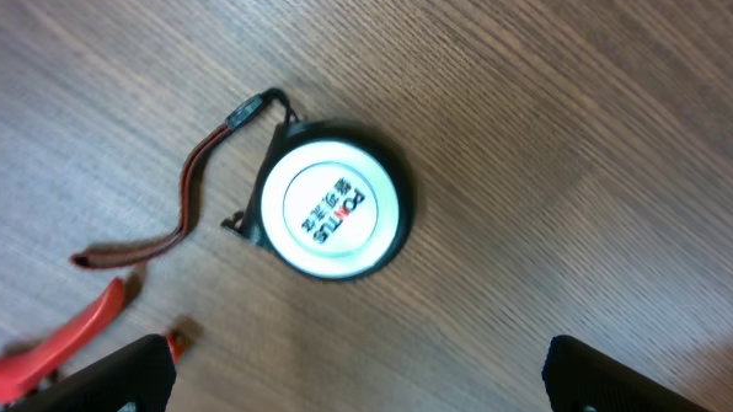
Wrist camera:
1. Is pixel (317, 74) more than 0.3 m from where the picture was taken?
No
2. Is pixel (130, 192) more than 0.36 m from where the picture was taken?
No
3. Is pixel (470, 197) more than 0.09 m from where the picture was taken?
Yes
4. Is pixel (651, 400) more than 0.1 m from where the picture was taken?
No
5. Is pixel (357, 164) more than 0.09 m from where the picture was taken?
Yes
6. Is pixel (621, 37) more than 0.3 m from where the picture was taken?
No
